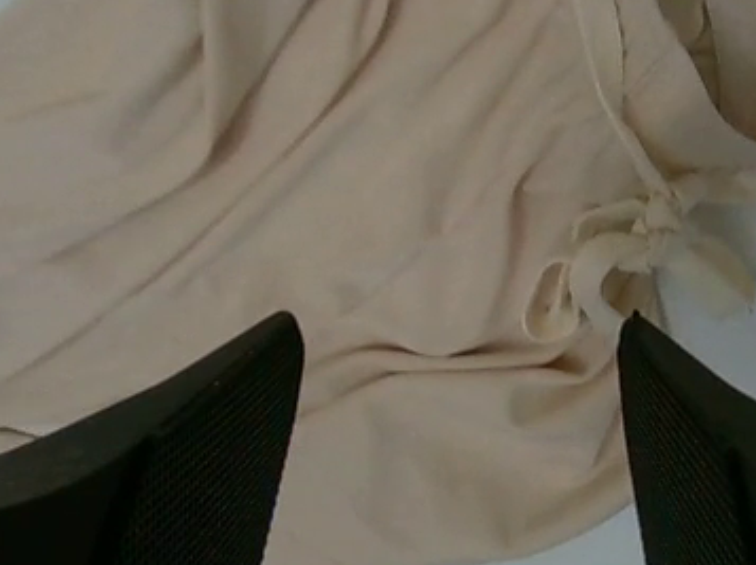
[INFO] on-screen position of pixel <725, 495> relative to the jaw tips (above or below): below
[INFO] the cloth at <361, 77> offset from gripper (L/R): 3.9 centimeters to the left
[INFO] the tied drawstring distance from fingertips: 12.6 centimeters
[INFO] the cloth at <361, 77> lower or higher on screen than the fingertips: higher
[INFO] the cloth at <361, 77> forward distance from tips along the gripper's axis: 14.0 centimeters
